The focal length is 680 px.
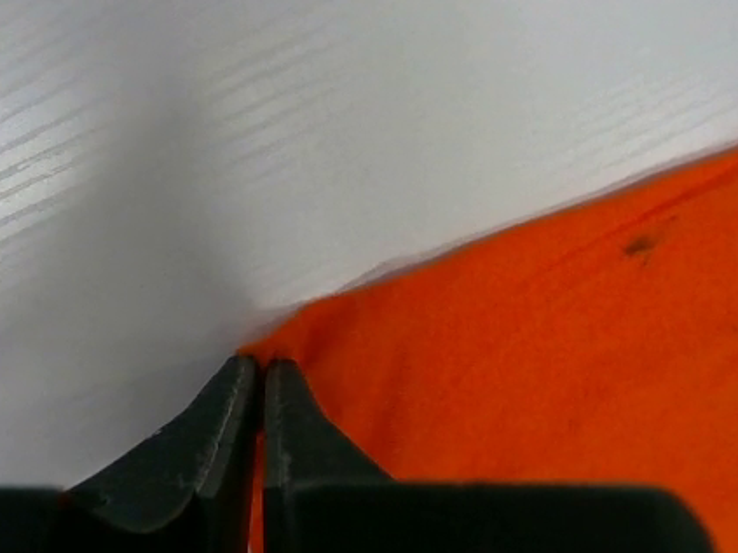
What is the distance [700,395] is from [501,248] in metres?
0.071

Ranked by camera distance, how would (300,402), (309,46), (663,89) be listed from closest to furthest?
1. (300,402)
2. (309,46)
3. (663,89)

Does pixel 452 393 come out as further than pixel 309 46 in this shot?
Yes

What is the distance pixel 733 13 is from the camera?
15.9cm

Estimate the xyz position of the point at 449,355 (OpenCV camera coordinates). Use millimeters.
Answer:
(18, 18, 158)

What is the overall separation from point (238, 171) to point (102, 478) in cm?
7.2

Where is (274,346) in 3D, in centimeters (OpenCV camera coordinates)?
(-2.0, 1.5, 14.6)

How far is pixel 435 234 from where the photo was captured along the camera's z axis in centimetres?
15.1

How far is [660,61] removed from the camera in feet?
0.514

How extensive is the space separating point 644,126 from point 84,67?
0.120 meters

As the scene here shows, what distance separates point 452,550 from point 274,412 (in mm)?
76

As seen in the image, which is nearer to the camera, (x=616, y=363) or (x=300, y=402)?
(x=300, y=402)

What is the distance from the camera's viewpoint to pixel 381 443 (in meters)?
0.159

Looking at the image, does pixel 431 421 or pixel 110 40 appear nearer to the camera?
pixel 110 40

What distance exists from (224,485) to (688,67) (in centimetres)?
13.8

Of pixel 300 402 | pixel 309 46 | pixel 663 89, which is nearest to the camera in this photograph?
pixel 300 402

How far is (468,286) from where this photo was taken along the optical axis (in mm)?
155

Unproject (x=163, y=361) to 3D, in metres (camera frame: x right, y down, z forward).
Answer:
(-0.043, 0.018, 0.140)

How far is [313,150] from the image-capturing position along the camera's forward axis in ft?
0.455

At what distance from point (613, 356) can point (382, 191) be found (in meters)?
0.072

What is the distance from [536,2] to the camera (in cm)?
14.5

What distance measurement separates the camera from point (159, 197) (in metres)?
0.132

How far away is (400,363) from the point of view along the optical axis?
15.5 cm
